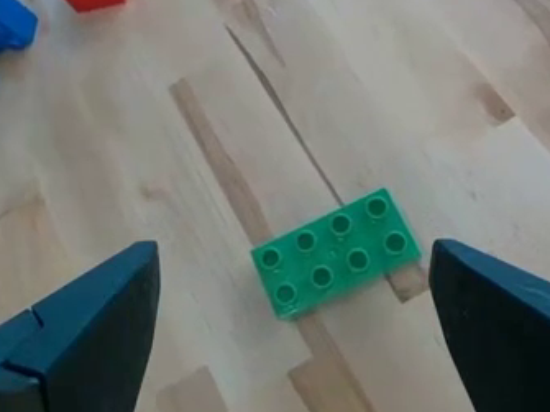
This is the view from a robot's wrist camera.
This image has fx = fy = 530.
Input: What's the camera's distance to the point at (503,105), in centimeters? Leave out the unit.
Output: 23.9
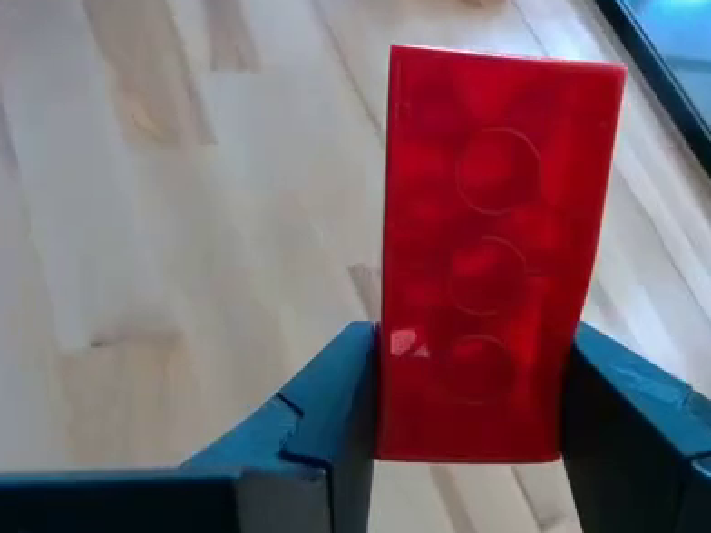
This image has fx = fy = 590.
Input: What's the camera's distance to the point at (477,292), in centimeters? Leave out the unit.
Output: 8.7
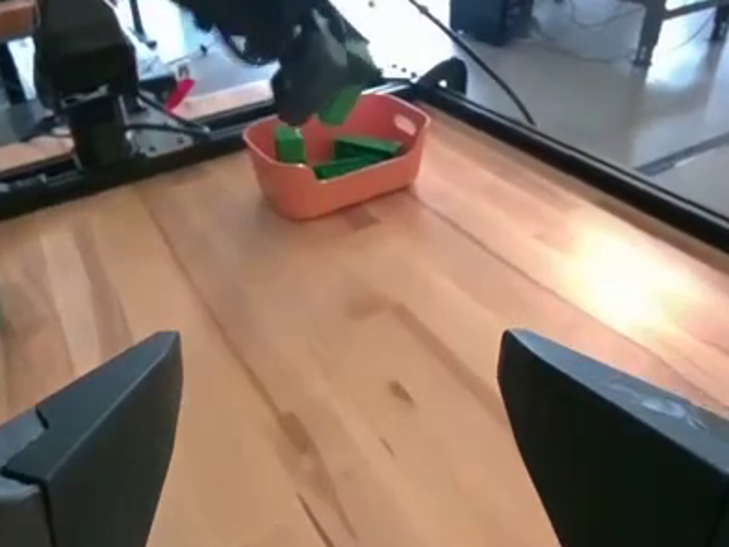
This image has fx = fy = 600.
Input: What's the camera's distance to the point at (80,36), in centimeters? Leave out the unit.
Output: 49.1
